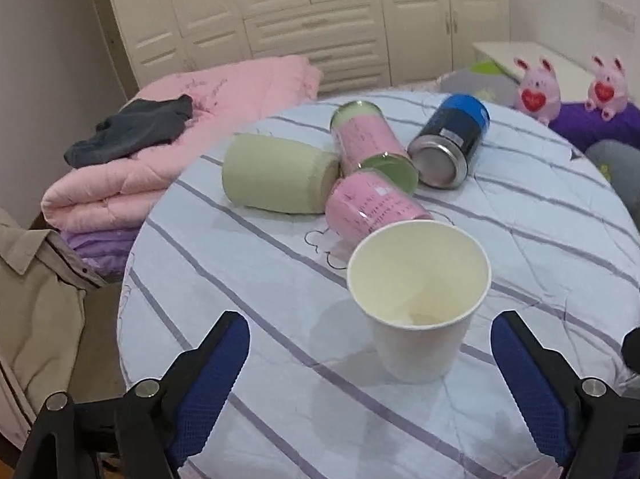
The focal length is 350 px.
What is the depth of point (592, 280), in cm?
24.5
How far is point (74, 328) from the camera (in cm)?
58.3
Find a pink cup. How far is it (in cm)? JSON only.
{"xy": [364, 201], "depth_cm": 26.8}
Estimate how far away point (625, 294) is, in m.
0.232
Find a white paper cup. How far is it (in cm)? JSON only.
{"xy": [418, 278], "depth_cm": 21.7}
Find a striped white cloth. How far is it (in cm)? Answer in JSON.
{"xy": [329, 459], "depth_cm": 17.6}
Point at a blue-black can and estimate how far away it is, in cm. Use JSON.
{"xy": [443, 149], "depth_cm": 32.4}
